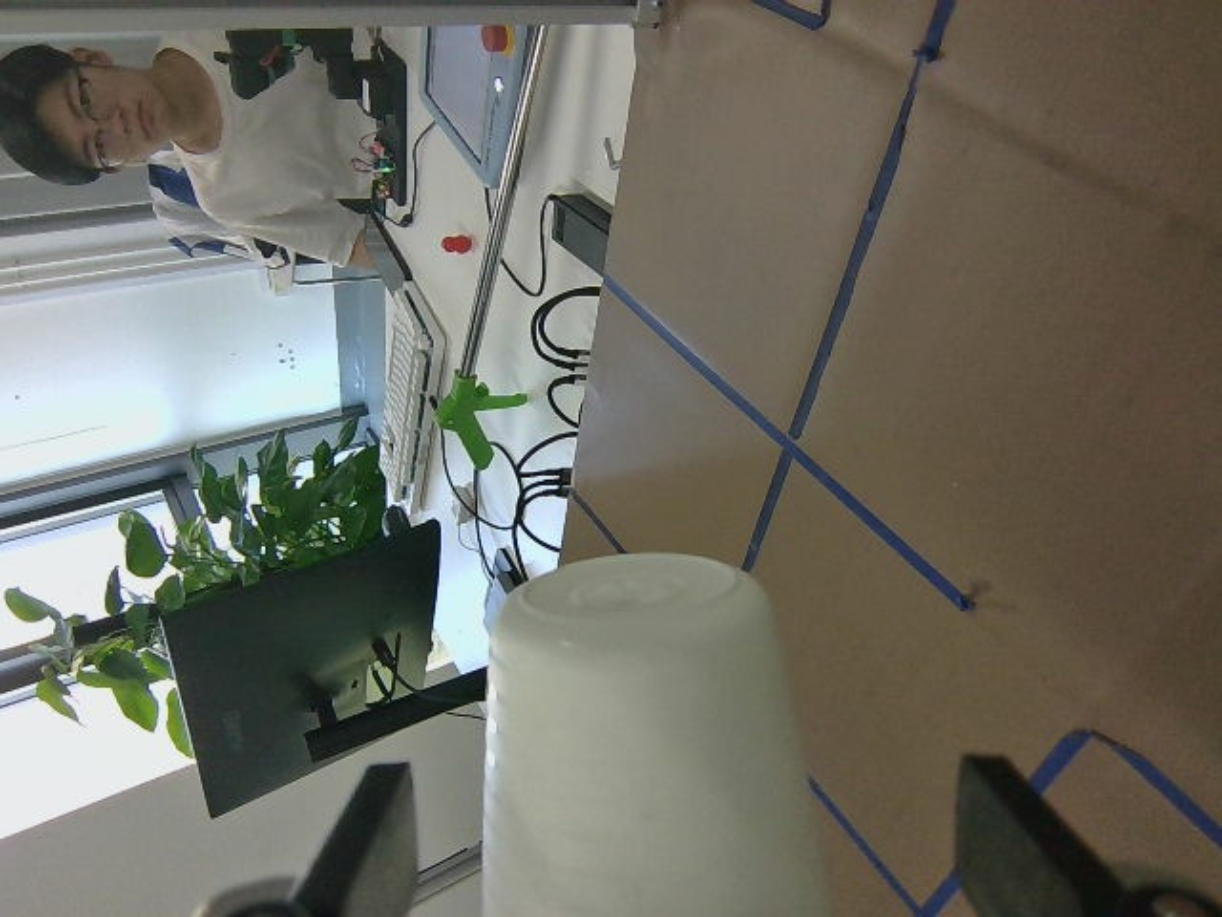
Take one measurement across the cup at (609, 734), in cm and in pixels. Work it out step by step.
Real size ≈ 6.0 cm
Opposite edges: (485, 734), (799, 734)
Apparent size = 799 - 485 = 314 px
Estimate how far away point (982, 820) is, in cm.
13.5
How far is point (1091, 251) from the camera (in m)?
0.399
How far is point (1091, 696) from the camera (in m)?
0.458
